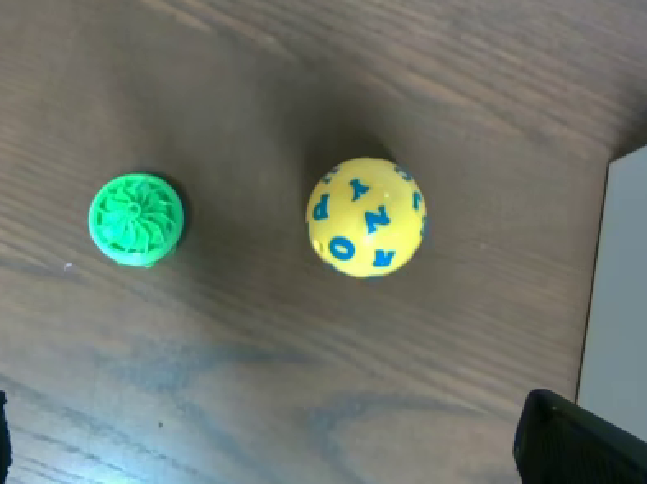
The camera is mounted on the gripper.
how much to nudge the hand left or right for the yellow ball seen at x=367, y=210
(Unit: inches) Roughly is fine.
2 in right
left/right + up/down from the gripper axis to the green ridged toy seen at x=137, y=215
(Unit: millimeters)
64 mm left and 49 mm down
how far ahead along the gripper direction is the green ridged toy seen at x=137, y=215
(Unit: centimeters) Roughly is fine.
~19 cm
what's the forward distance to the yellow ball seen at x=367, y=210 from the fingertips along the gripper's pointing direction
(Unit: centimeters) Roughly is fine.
~17 cm
